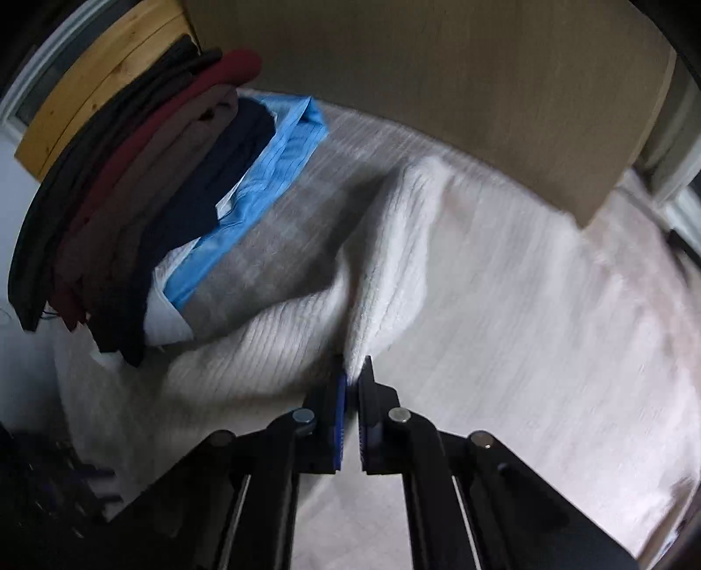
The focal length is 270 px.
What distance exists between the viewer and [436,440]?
6.6cm

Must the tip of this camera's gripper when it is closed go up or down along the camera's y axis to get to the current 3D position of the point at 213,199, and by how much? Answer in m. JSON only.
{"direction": "up", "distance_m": 0.103}

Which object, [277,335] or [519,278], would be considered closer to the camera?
[277,335]

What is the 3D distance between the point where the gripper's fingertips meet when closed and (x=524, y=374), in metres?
0.113

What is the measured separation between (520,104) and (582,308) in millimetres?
152

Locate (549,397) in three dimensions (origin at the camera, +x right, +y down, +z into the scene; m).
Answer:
(0.132, 0.069, 0.135)

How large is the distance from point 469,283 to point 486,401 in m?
0.079

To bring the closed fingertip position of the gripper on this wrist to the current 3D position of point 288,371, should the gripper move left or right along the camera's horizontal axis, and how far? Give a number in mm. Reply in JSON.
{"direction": "left", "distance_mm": 31}

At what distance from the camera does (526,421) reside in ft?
0.437

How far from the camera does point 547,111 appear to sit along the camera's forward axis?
0.327 feet

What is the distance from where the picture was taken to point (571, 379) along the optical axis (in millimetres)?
135

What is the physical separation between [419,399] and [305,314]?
0.086 metres

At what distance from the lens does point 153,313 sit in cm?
15.0

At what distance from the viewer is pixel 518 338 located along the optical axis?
0.502 ft

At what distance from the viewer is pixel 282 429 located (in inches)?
2.78

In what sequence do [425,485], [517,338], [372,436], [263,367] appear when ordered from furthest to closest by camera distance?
[517,338], [263,367], [372,436], [425,485]

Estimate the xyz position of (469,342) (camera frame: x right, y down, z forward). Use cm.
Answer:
(7.6, 3.1, 15.9)

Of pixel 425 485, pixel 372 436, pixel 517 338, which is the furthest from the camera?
pixel 517 338

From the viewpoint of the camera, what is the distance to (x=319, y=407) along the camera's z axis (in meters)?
0.084

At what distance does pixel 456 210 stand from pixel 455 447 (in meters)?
0.166

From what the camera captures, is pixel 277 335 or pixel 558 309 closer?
pixel 277 335

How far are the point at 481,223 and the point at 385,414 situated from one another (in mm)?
160

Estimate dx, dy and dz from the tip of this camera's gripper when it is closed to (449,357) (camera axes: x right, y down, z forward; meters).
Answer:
(0.061, 0.003, 0.029)

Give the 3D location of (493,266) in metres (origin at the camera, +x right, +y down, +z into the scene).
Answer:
(0.100, -0.019, 0.171)

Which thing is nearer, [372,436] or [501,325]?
[372,436]

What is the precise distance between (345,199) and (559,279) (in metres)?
0.180

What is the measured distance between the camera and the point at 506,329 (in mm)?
157
